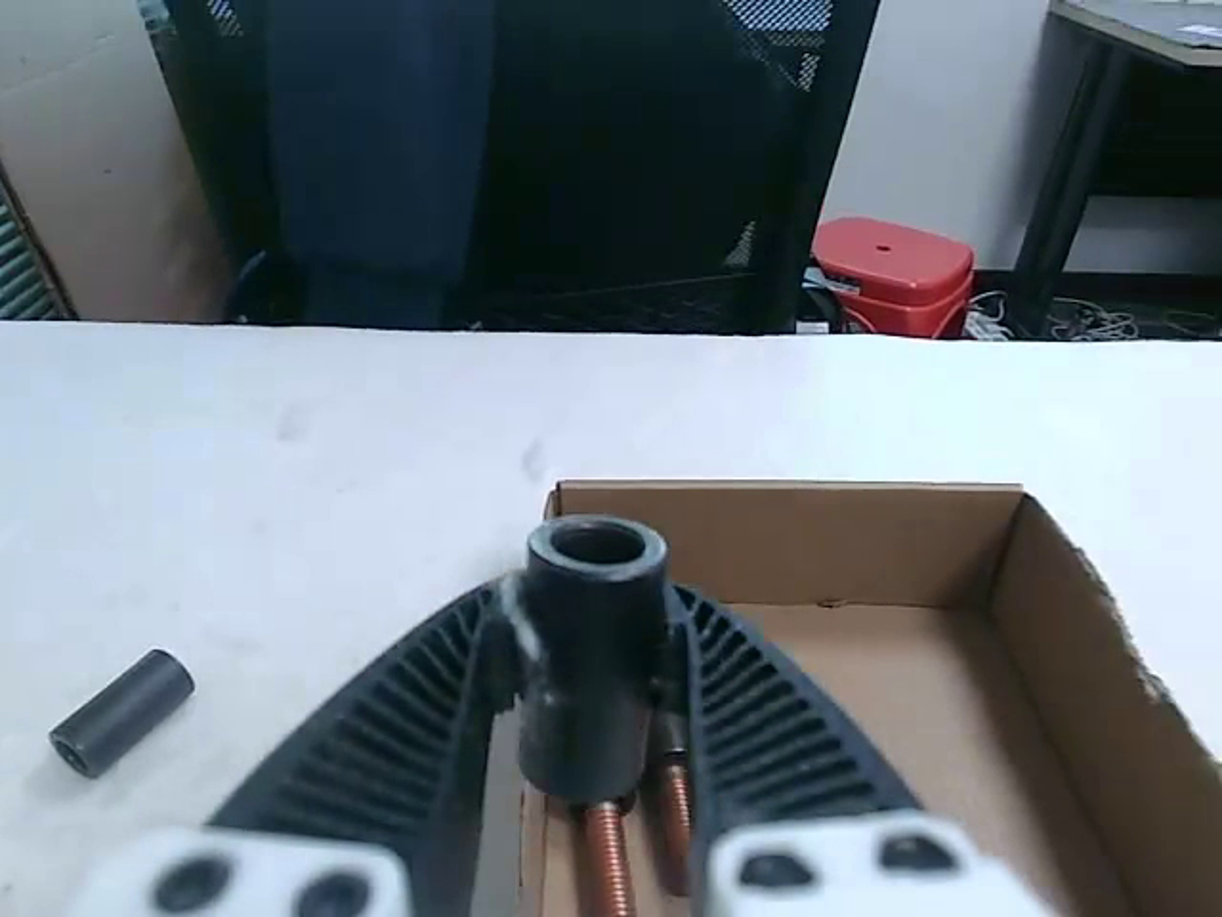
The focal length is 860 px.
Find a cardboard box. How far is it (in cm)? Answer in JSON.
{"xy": [1012, 574], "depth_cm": 27.1}
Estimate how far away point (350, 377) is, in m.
0.414
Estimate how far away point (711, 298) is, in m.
0.682
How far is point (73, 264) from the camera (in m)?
1.047
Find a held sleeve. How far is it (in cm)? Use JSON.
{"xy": [592, 669], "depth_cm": 11.9}
